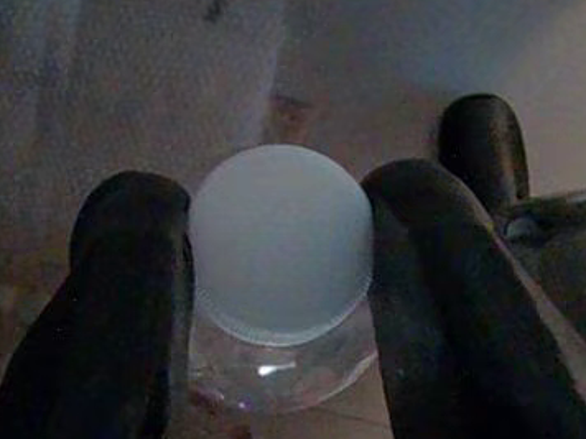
Seen from the camera, the point at (69, 76) lies further off than the point at (384, 351) by about 56.0 centimetres.
The camera's distance to the point at (35, 0) comes out to 63.6 centimetres.
Measured from the camera, the white cap at (280, 242) is 9.5 centimetres away.
From where the picture was taken, the point at (461, 293) is about 7.3 centimetres away.
Relative to the camera, the point at (267, 326) sits at a depth of 9.6 centimetres.
The point at (522, 27) lies at roughly 59.7 centimetres from the camera.
